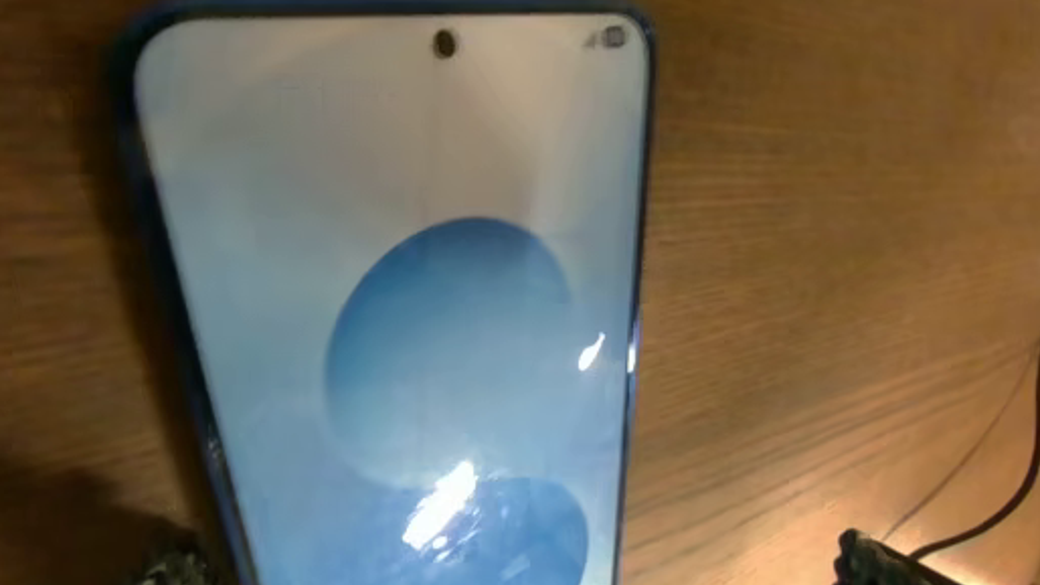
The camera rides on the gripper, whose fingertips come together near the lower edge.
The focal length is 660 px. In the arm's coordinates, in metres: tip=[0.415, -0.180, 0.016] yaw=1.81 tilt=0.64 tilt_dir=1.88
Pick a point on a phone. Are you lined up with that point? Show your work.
Phone: at (383, 148)
Spot straight below the gripper: (447, 500)
Offset right in the image: about -0.007 m
Offset up in the image: about 0.058 m
Image right, in the arm's axes = (cos(yaw), sin(yaw)) = (cos(1.81), sin(1.81)) = (-0.237, 0.972)
Image up, in the arm's axes = (-sin(yaw), cos(yaw)) = (-0.972, -0.237)
Move = offset right * image right + offset up * image up = -0.007 * (-0.237, 0.972) + 0.058 * (-0.972, -0.237) = (-0.055, -0.021) m
Goal = tip + move = (0.415, -0.180) + (-0.055, -0.021) = (0.360, -0.201) m
Length of the move = sqrt((-0.055)^2 + (-0.021)^2) = 0.059 m
Lined up (within 0.02 m)? 0.059 >= 0.02, so no
